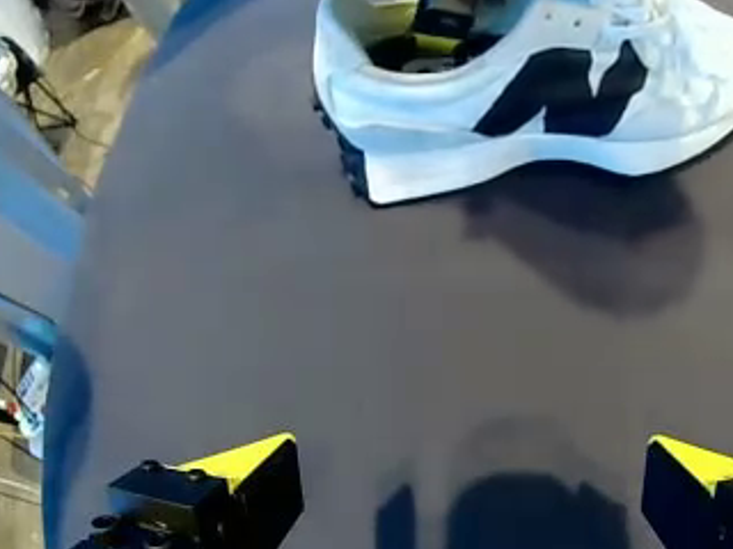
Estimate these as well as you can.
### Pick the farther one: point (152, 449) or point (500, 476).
point (152, 449)

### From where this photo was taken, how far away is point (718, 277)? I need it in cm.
21.8 centimeters

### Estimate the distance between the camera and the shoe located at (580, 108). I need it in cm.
21.8 centimeters

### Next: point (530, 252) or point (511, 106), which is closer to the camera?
point (511, 106)

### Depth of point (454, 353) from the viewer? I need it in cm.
25.1 centimeters

